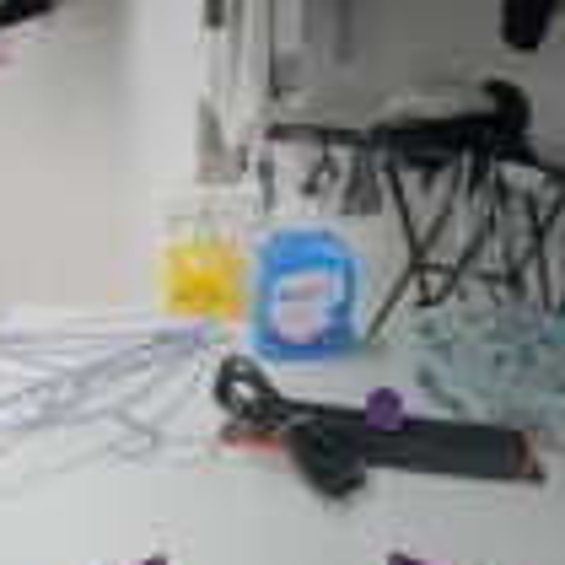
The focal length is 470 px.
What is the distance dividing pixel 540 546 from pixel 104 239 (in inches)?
76.39

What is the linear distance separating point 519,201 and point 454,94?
0.551 meters

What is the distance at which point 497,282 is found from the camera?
1650 mm

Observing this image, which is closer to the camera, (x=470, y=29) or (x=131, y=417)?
(x=131, y=417)

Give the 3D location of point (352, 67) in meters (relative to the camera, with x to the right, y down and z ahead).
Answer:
(0.245, -0.792, 1.562)

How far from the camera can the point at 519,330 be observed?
0.697 metres

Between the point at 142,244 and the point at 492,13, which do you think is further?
the point at 142,244

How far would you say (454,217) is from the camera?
1.707 meters

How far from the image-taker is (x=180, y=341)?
725mm

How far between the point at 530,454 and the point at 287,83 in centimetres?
93.0

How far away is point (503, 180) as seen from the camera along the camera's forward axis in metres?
1.129

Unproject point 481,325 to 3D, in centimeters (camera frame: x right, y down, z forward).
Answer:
(32.8, 5.9, 72.8)

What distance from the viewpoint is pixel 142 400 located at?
22.28 inches

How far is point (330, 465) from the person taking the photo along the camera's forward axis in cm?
41.1

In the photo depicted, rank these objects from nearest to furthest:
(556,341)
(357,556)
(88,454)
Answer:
1. (357,556)
2. (88,454)
3. (556,341)

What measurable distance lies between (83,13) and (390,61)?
47.81 inches

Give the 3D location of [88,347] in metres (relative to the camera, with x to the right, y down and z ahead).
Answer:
(-0.307, 0.092, 0.700)

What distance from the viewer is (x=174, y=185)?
71.65 inches

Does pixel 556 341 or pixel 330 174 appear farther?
pixel 330 174

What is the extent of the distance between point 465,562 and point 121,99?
1868 mm

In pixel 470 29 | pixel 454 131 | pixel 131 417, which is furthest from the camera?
pixel 470 29

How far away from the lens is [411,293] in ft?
6.001

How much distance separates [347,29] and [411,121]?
1.461 feet
